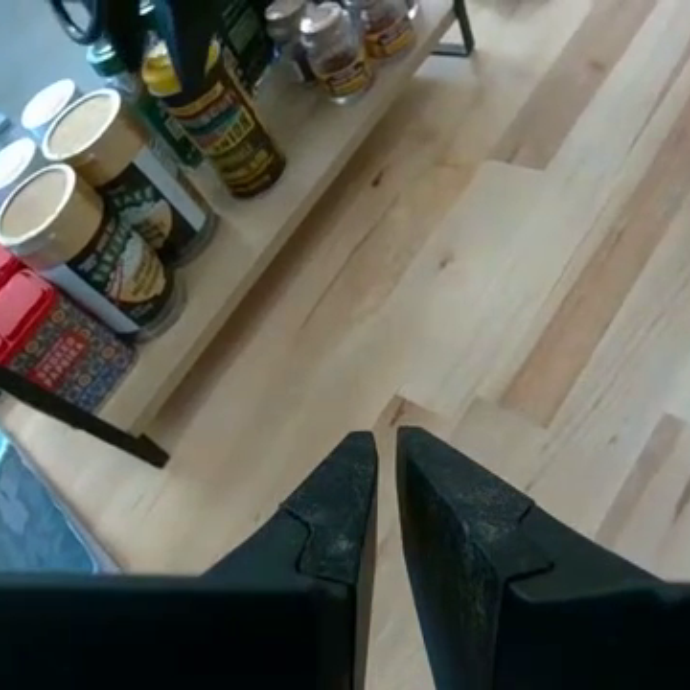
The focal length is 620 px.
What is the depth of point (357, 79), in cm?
44.3
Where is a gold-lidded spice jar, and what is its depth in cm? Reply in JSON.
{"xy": [211, 112], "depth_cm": 39.3}
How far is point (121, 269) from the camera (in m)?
0.372
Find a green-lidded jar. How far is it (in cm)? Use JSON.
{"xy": [106, 60], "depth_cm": 41.5}
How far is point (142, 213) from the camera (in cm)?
40.0
